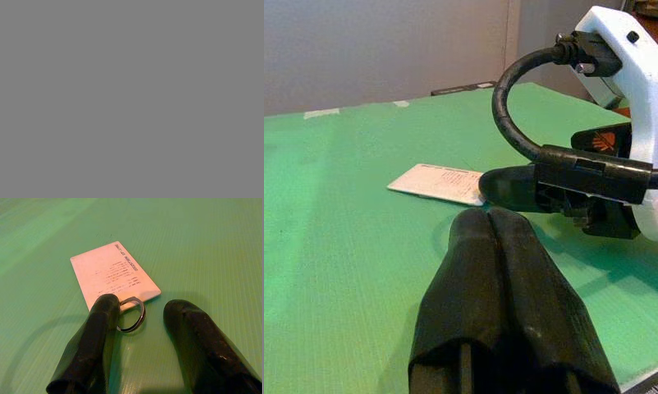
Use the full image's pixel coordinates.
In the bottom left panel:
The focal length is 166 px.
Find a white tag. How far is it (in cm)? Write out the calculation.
Location: (112, 273)
Edges: (81, 289), (140, 267)
Size in pixels = sqrt((140 - 81)^2 + (289 - 267)^2) = 63 px
Real size: about 5.1 cm
Depth = focal length * real size / size in pixels = 166 * 5.1 / 63 = 13.4 cm
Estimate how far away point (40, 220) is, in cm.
24.0
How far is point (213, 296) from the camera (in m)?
0.122
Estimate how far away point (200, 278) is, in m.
0.134
